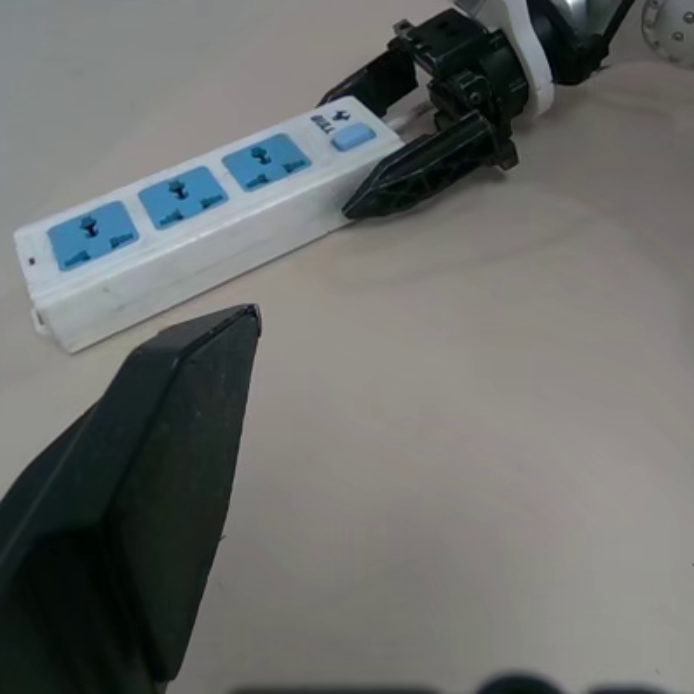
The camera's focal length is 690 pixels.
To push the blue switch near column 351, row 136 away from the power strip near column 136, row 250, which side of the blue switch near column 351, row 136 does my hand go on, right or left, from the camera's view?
left
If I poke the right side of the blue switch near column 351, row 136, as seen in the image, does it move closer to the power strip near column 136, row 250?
yes
